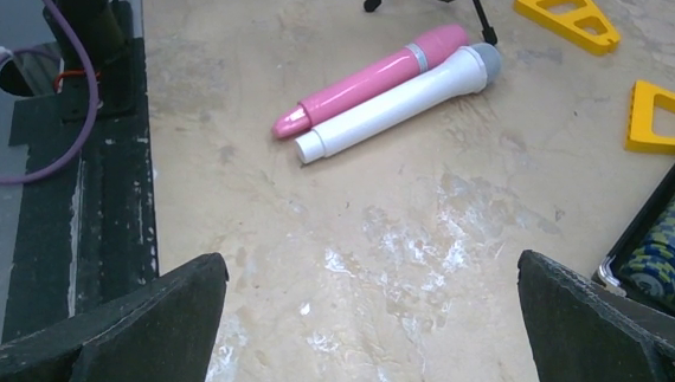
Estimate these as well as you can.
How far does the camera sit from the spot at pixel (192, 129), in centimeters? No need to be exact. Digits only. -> 53
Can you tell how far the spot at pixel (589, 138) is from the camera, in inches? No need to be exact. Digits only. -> 20
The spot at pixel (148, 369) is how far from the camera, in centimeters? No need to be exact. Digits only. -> 10
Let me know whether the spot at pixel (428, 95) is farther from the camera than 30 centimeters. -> Yes
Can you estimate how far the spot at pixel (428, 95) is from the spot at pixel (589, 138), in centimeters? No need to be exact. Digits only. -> 17
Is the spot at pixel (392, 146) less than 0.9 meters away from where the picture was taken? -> Yes
